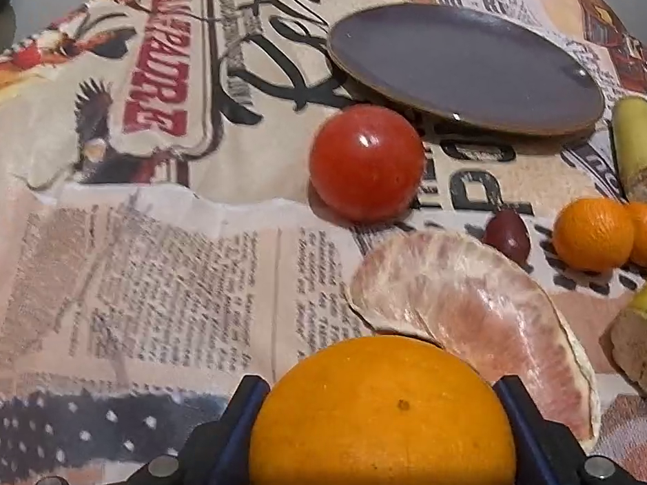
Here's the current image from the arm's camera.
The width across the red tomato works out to 5 cm.
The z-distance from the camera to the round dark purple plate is 27 cm.
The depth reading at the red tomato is 16 cm.
